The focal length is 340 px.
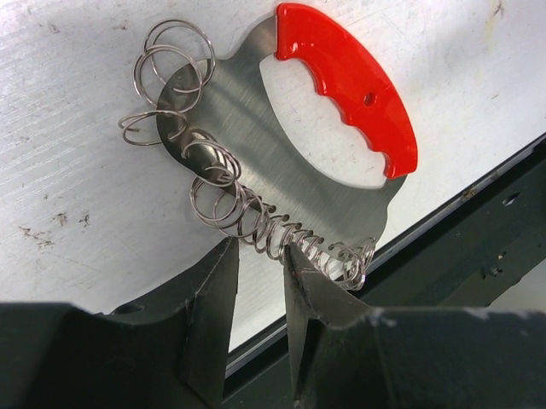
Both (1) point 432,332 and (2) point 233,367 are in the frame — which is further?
(2) point 233,367

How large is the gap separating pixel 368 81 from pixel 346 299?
0.113 m

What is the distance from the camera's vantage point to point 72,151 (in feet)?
0.384

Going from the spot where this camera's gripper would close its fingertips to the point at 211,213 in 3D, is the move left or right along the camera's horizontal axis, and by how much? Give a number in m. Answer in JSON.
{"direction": "left", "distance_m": 0.022}

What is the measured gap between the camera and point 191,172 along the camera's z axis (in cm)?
14.0

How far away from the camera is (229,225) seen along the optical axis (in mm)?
157

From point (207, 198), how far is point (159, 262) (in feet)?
0.120

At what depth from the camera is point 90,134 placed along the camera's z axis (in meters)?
0.118

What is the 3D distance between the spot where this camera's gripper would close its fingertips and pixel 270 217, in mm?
20

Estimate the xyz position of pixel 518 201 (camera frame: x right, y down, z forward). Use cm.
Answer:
(20.7, -0.6, 27.8)

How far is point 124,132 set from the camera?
12.1 cm

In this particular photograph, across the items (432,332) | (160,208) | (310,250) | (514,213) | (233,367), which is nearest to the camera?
(432,332)

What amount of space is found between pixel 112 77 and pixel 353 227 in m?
0.142

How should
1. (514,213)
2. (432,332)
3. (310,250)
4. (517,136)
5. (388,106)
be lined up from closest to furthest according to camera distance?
(432,332), (388,106), (310,250), (517,136), (514,213)

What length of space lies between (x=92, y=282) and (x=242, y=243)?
0.223ft

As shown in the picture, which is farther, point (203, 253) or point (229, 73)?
point (203, 253)

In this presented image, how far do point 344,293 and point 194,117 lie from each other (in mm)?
86

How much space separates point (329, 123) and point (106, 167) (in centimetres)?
10.0

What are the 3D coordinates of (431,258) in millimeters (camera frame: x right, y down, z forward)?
(121, 38, 253)

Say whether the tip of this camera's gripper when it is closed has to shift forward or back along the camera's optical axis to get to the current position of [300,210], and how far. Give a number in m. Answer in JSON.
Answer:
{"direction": "forward", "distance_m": 0.023}

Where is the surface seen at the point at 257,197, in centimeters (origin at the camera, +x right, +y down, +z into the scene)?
(-0.6, -0.5, 15.4)

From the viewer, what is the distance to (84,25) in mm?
104

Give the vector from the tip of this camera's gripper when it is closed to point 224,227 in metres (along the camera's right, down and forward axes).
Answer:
(-0.017, -0.008, 0.006)

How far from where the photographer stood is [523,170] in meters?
0.269

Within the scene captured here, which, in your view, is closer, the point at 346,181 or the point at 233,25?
the point at 233,25

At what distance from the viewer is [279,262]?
0.183 m

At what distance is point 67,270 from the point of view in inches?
5.26
